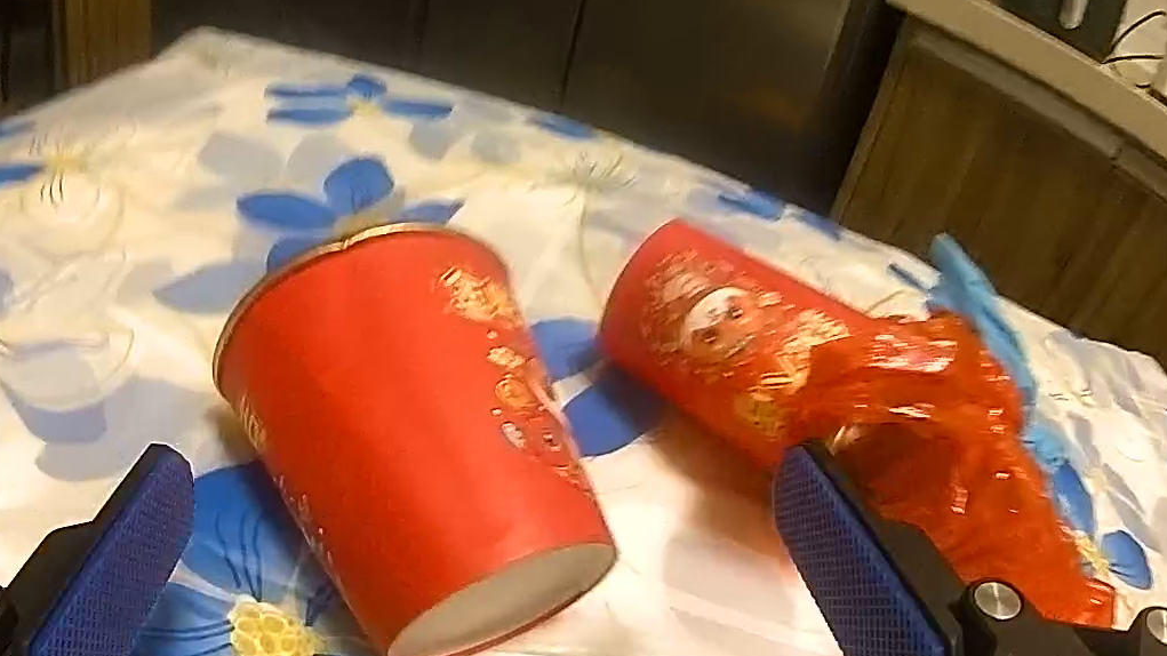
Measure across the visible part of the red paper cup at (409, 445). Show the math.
True size ~ 6.0 cm
Endpoints: (290, 515), (544, 368)
Size in pixels = sqrt((544 - 290)**2 + (515 - 368)**2) = 293 px
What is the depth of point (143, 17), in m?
0.903
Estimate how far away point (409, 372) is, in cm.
13.2
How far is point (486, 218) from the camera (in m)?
0.299
